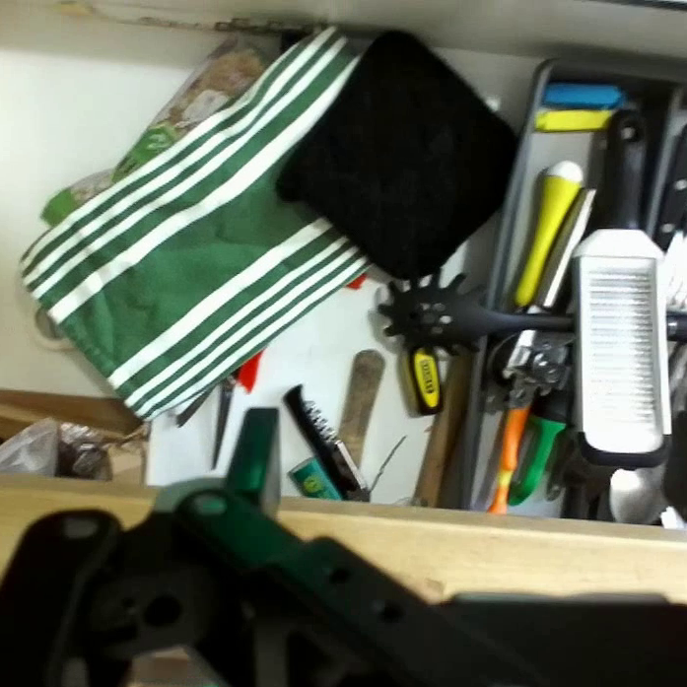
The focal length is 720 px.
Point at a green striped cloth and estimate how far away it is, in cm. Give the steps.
Position in the image: (186, 264)
Edge pixels: (173, 146), (301, 316)
Size in pixels = √((301 - 173)² + (316 - 146)²) = 213 px
True size ≈ 15.9 cm
Depth = focal length × true size / size in pixels = 720 × 15.9 / 213 = 53.7 cm
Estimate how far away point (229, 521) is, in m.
0.11
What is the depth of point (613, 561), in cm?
44.6
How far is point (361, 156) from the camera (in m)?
0.52
